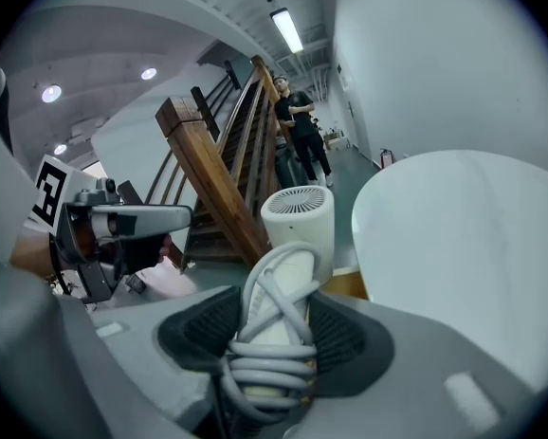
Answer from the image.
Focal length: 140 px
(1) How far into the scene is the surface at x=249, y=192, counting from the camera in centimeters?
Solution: 108 cm.
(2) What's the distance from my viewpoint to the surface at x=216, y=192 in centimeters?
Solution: 72 cm.
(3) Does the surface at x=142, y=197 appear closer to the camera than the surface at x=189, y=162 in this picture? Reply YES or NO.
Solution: NO.
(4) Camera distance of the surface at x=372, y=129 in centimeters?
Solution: 160 cm.
